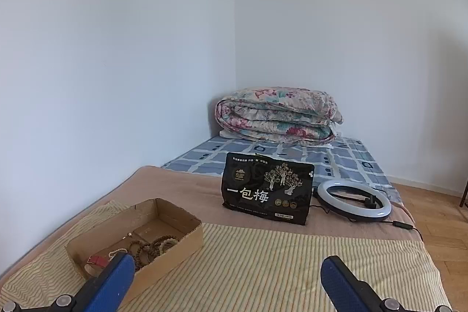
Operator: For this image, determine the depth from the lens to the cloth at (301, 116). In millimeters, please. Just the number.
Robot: 1169
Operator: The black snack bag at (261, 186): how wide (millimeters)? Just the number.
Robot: 151
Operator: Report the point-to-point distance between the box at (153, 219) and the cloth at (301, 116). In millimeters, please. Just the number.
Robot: 996
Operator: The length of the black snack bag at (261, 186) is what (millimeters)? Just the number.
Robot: 234
